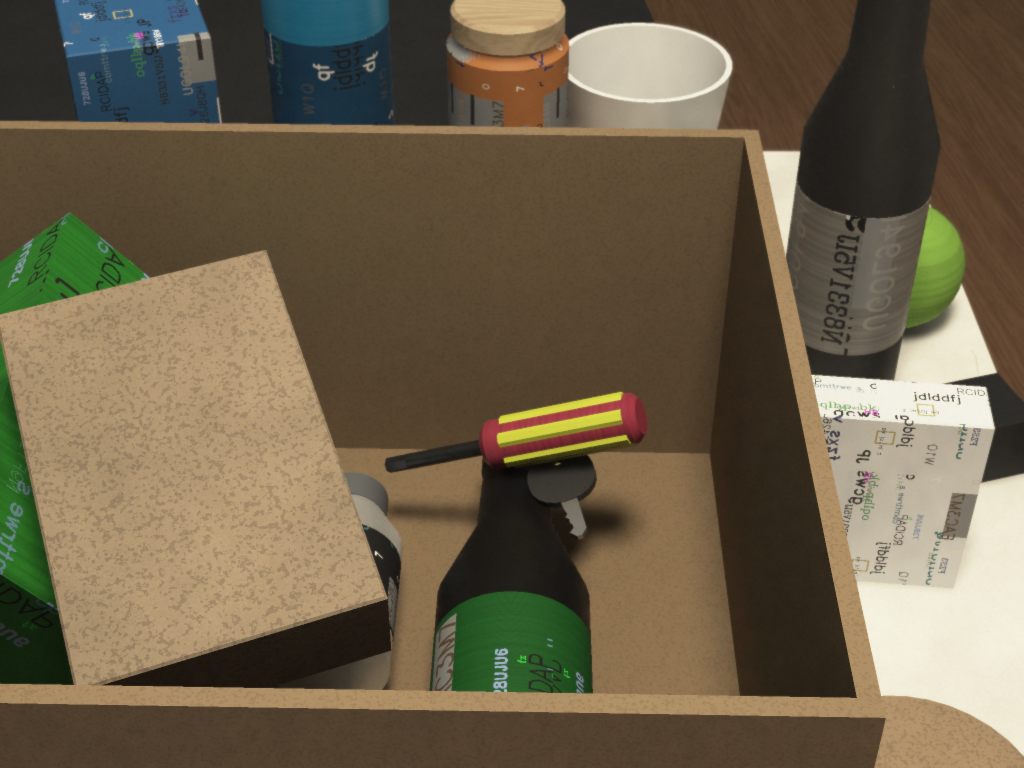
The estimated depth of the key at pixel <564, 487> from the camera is 63 centimetres.
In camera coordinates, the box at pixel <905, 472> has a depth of 62 centimetres.
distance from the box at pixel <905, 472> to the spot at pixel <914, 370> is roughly 17 centimetres
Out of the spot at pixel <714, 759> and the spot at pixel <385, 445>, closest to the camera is the spot at pixel <714, 759>.
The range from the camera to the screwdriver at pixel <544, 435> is 62 centimetres.
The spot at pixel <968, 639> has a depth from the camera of 63 centimetres.
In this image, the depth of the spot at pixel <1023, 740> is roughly 59 centimetres.
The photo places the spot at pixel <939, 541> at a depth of 64 centimetres.
